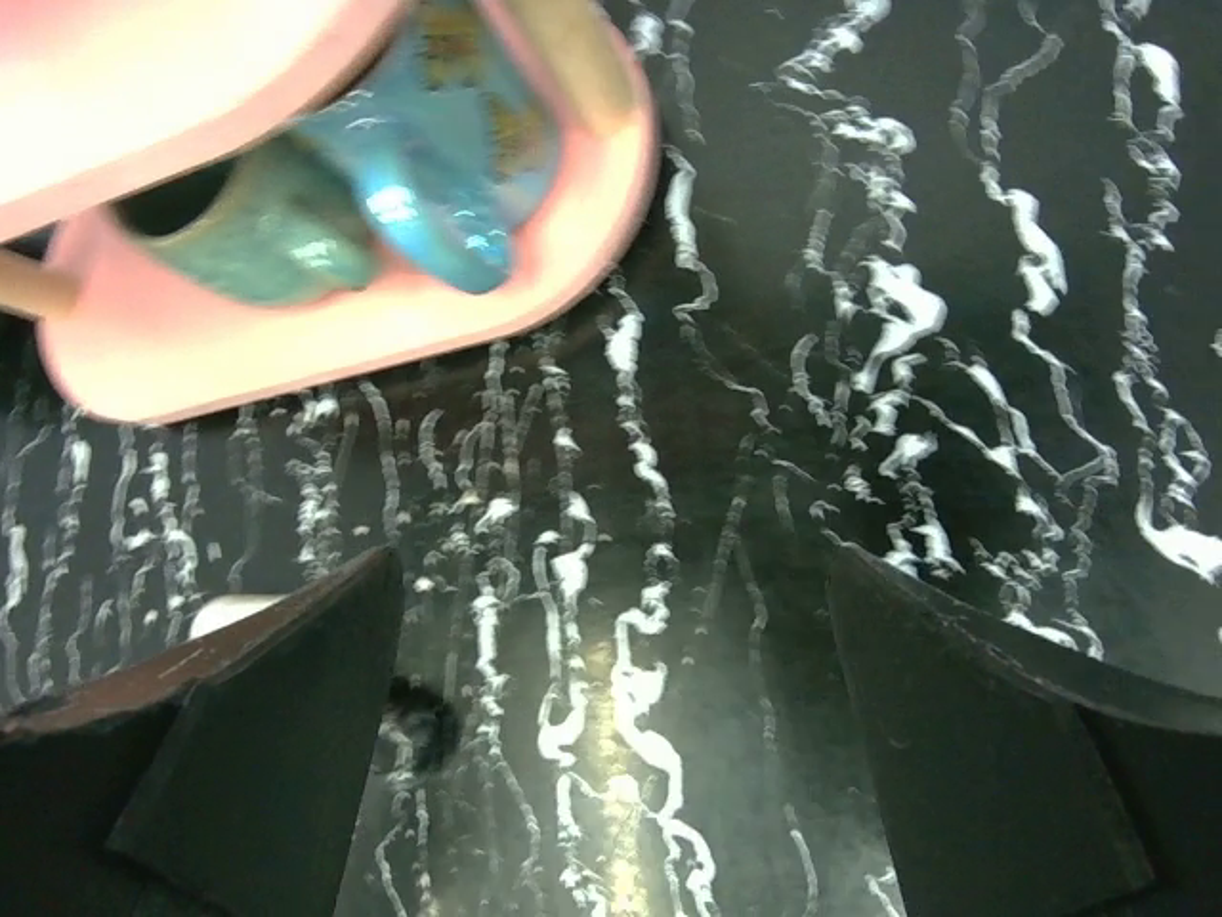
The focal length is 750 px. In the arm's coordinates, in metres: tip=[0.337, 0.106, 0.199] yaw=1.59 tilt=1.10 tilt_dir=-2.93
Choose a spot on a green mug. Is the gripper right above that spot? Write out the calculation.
Green mug: pixel (264, 228)
Going straight down, the gripper lands at: (772, 590)
Offset right in the picture: about -0.184 m
Offset up in the picture: about 0.150 m
Picture right, in the arm's axes = (cos(yaw), sin(yaw)) = (cos(1.59), sin(1.59)) = (-0.019, 1.000)
Picture up, in the arm's axes = (-sin(yaw), cos(yaw)) = (-1.000, -0.019)
Move = offset right * picture right + offset up * picture up = -0.184 * (-0.019, 1.000) + 0.150 * (-1.000, -0.019) = (-0.147, -0.187) m
Target = tip + move = (0.337, 0.106) + (-0.147, -0.187) = (0.190, -0.081) m
Distance to move = sqrt((-0.147)^2 + (-0.187)^2) = 0.238 m
Lined up (within 0.02 m)? 0.238 >= 0.02, so no
